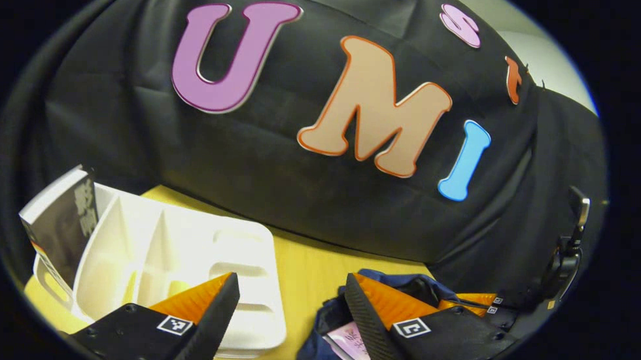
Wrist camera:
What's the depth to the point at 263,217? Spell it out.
Five hundred sixty-three millimetres.
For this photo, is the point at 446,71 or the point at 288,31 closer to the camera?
The point at 288,31.
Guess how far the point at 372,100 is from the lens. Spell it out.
Three hundred ninety-nine millimetres.
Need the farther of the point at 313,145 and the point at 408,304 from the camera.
The point at 313,145.
